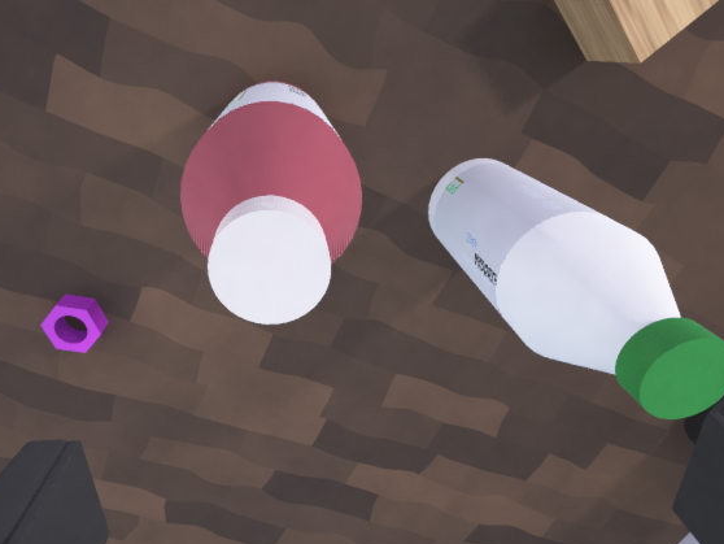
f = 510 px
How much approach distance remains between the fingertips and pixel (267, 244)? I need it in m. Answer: 0.057 metres
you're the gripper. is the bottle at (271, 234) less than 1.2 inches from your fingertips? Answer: nope
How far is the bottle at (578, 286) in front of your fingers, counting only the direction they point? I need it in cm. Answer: 10.9 centimetres
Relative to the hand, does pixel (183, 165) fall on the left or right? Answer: left
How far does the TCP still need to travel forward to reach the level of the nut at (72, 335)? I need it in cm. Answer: 24.1 centimetres
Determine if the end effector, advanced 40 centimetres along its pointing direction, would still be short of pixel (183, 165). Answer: nope
